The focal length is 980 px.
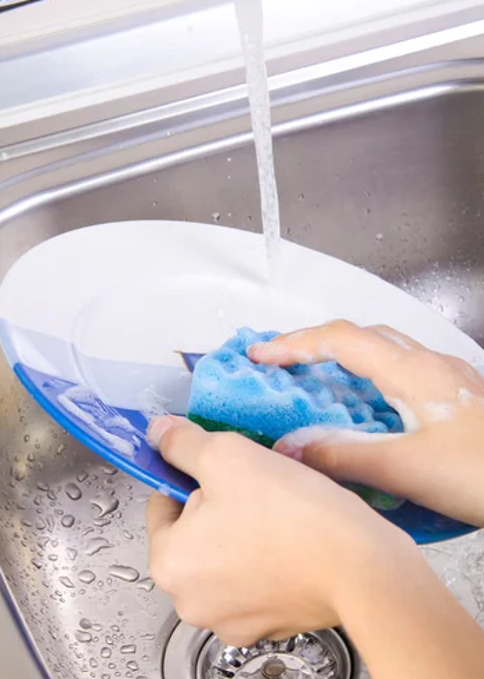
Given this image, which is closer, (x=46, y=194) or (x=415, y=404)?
(x=415, y=404)

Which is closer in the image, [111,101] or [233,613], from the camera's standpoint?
[233,613]

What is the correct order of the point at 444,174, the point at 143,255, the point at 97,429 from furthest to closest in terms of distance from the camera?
the point at 444,174
the point at 143,255
the point at 97,429

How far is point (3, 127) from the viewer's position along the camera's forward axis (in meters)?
0.90

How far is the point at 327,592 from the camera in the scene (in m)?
0.46

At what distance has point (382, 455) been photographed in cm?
59

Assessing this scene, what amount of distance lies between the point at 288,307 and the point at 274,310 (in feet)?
0.04

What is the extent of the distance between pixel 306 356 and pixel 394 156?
33 centimetres

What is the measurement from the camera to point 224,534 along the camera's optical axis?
0.50m

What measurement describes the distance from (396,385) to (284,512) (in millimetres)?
176

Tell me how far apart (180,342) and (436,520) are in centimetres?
25

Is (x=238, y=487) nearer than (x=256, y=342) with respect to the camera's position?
Yes

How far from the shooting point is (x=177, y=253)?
80 centimetres

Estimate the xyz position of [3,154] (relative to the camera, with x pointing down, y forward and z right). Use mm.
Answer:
(-162, 861, -209)

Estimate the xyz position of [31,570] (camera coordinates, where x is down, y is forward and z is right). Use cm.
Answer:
(18, 75, -16)

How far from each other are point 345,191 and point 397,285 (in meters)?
0.10

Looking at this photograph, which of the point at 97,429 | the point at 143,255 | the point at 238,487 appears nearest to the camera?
the point at 238,487

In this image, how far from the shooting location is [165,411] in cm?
68

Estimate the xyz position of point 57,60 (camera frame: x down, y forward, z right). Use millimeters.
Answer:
(-260, 918, -172)

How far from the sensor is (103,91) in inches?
36.6

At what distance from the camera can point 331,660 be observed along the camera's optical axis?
71cm

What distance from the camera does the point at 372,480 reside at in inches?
23.3

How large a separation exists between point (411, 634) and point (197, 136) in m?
0.55
